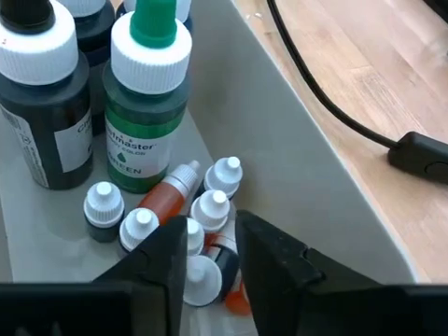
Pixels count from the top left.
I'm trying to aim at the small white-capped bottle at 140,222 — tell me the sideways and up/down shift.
left by 0.029 metres, down by 0.010 metres
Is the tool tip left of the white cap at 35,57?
no
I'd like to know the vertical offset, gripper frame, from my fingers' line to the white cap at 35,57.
up by 0.055 metres
